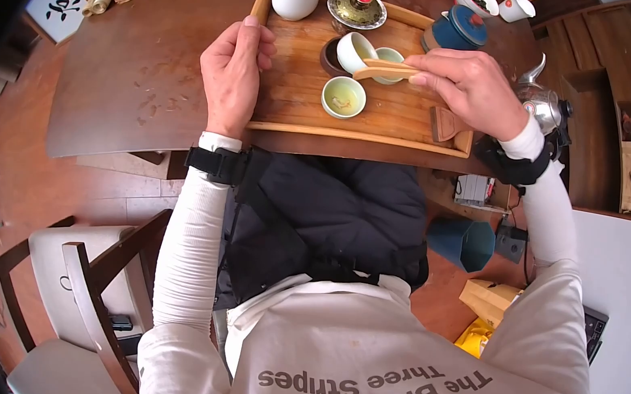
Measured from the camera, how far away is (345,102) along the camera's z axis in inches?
12.79

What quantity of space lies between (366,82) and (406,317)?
38.6cm

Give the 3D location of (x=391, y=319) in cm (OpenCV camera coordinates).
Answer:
(11.4, 18.8, 33.4)

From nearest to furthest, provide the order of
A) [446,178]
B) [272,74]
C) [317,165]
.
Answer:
[272,74]
[317,165]
[446,178]

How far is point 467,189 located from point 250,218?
31.15 inches

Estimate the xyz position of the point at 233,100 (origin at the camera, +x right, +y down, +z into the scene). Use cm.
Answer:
(-8.1, -9.3, 21.9)

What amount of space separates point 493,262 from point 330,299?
4.508 ft

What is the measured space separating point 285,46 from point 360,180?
0.964ft

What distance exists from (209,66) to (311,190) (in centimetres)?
26.9

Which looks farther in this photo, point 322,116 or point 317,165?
point 317,165

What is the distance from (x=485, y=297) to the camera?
1.033 meters

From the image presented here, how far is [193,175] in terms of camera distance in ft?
0.764

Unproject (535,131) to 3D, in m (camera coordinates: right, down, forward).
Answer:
(0.222, -0.074, 0.173)

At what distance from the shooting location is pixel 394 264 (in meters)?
0.439

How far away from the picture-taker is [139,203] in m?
0.865

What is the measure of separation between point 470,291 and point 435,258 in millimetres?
335

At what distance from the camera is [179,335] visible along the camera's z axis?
0.203 metres

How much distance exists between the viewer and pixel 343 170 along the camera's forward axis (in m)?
0.524

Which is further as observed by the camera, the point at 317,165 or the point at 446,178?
the point at 446,178

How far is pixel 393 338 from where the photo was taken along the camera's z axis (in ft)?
0.863

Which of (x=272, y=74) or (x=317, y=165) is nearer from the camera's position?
(x=272, y=74)

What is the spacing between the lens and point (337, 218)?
41.6 centimetres

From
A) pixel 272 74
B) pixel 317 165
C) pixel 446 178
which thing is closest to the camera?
pixel 272 74
